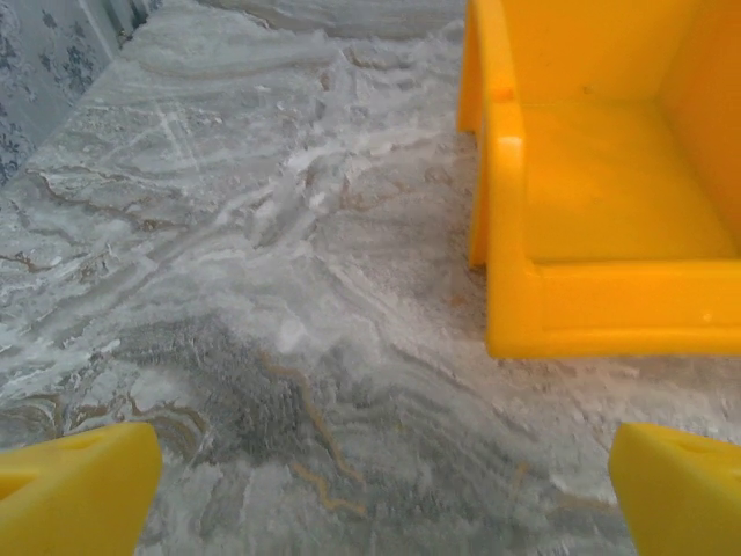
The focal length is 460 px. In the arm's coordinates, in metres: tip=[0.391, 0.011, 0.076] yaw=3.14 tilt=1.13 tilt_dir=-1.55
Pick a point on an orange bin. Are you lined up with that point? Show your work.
Orange bin: pixel (600, 104)
Going straight down, the gripper lands at: (393, 514)
Gap right in the picture: about 0.118 m
Gap up in the picture: about 0.198 m
Picture right, in the arm's axes = (cos(yaw), sin(yaw)) = (cos(3.14), sin(3.14)) = (-1.000, 0.002)
Picture up, in the arm's axes = (-sin(yaw), cos(yaw)) = (-0.002, -1.000)
Move = gap right * picture right + gap up * picture up = 0.118 * (-1.000, 0.002) + 0.198 * (-0.002, -1.000) = (-0.118, -0.198) m
New position = tip + move = (0.391, 0.011) + (-0.118, -0.198) = (0.273, -0.187) m
Distance to move = sqrt((-0.118)^2 + (-0.198)^2) = 0.230 m
Lined up (within 0.02 m)? 0.230 >= 0.02, so no
